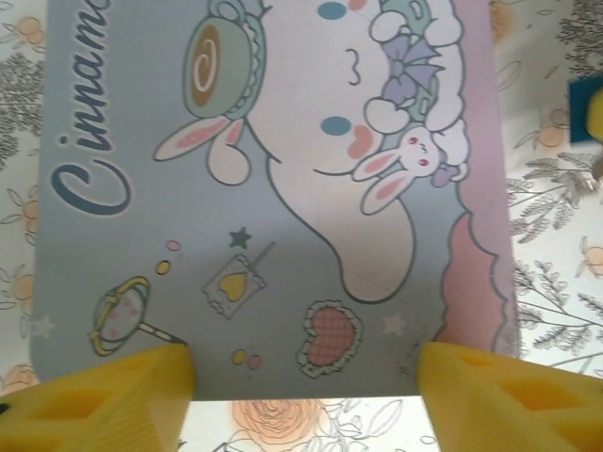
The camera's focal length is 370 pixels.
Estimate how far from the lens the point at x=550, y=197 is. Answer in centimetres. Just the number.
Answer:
17.3
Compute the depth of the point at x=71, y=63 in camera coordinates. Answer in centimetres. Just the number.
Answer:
10.2
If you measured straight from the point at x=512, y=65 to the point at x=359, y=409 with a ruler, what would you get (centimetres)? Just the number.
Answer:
18.1
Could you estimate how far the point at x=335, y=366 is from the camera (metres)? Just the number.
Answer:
0.091
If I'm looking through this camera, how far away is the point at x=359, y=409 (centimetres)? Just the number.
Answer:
16.2
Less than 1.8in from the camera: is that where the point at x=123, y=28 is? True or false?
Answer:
False
